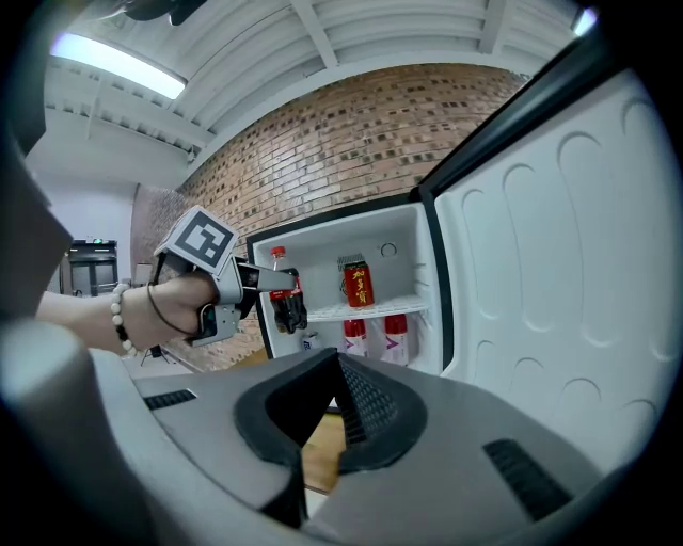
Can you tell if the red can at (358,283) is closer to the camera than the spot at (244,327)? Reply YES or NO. YES
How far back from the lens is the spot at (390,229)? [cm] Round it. 41 cm
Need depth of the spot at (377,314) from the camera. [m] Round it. 0.33 m
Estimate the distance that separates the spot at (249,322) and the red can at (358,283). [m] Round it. 1.04 m
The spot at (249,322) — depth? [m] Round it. 1.05 m
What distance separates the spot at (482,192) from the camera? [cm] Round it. 13 cm
